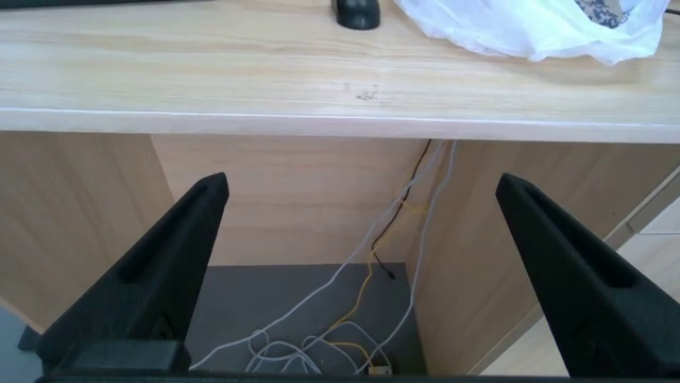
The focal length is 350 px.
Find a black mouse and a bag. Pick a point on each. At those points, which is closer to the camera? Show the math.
Black mouse: at (353, 16), depth ~ 38.6 cm
Bag: at (534, 30), depth ~ 32.9 cm
Depths: 32.9 < 38.6
Closer: bag
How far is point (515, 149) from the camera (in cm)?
62.8
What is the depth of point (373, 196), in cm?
101.9
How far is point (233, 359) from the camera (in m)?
1.060
